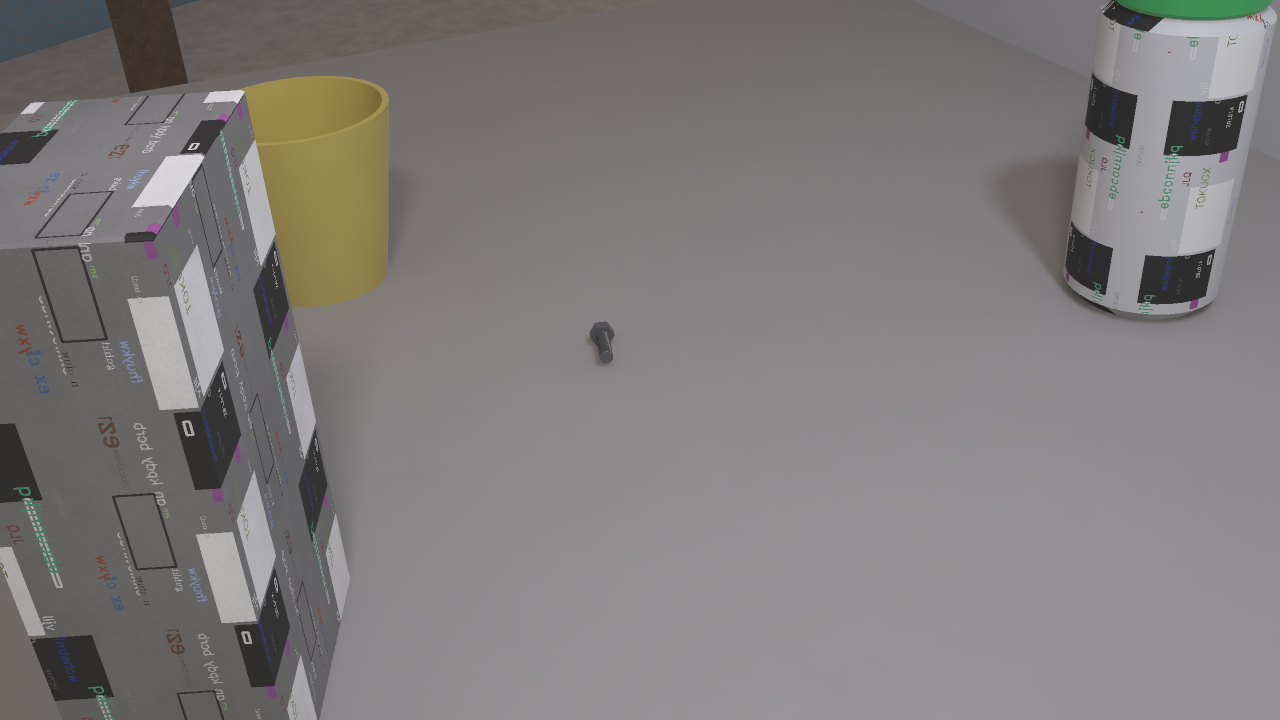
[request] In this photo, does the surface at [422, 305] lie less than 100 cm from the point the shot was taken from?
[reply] yes
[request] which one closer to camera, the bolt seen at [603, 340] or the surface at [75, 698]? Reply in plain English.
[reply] The closer one is the surface at [75, 698].
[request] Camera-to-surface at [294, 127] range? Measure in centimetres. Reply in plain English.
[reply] Roughly 64.2 cm.
